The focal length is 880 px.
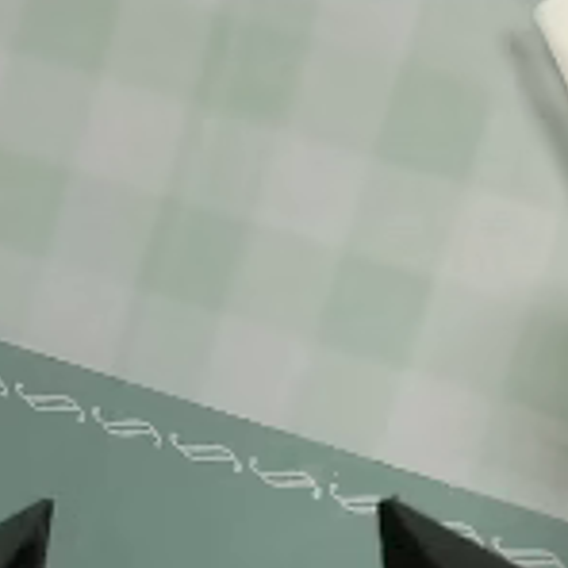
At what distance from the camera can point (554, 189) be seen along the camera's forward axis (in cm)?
37.8

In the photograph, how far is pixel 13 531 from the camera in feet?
0.544

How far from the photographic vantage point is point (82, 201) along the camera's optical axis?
1.236 feet

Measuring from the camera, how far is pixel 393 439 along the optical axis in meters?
0.377

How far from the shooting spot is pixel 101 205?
0.377m

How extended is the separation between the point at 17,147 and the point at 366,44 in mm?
154

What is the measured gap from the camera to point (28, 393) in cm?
37.7

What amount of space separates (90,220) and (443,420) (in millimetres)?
173

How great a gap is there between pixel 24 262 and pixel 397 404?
17.2 centimetres

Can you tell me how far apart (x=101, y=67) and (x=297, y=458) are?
18.7 centimetres

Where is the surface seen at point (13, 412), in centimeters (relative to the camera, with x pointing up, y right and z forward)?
(-5.6, -11.9, 37.7)

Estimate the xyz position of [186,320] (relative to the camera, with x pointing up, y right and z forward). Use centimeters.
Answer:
(-1.6, -4.2, 37.7)

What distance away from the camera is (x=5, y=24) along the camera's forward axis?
378 mm

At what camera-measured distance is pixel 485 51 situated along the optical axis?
0.379 meters

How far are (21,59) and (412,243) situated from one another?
185 mm

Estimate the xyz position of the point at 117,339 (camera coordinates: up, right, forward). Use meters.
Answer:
(-0.024, -0.072, 0.377)

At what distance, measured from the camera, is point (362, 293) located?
37.7 centimetres
